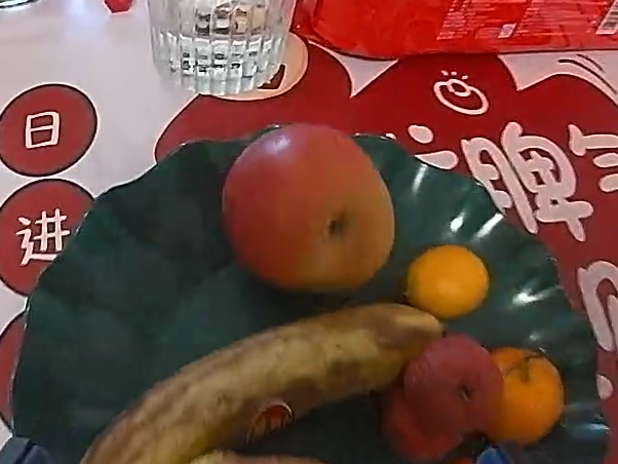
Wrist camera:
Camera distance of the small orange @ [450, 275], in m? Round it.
0.25 meters
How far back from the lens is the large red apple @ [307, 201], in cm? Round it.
22 centimeters
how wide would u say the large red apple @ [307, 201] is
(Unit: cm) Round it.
6 centimeters
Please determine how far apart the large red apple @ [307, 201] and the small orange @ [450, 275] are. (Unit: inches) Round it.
3 inches
